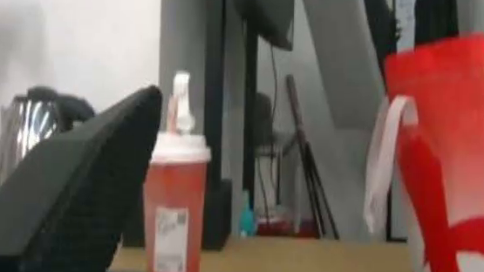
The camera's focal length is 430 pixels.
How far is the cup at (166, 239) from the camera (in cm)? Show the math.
Real size ≈ 6.4 cm
Edges: (146, 238), (201, 242)
Apparent size = √((201 − 146)² + (242 − 238)²) = 55 px
Distance from the camera = focal length × real size / apparent size = 430 × 6.4 / 55 = 50.0 cm
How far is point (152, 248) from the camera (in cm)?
50.7
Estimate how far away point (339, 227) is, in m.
3.274
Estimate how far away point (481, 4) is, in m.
1.182
